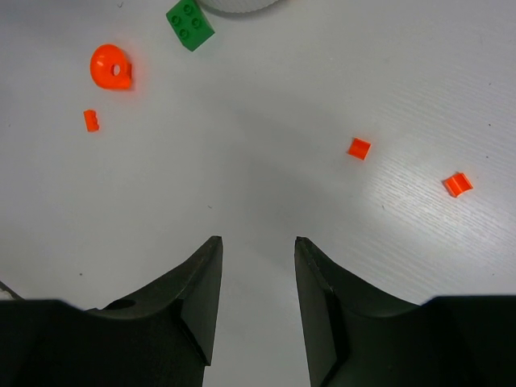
**If a robot that mixes up left and right were told to grab the one on the left in this view, which of the tiny orange-red block at pixel 457,185 or the green brick at pixel 192,28 would it grab?
A: the green brick
B: the tiny orange-red block**
B

**Taking error as where the robot ended minus where it should be, in image x increasing rightward: if it should be at the green brick at pixel 192,28 but ended at the tiny orange-red block at pixel 457,185, is the error negative or positive?
A: positive
B: negative**
A

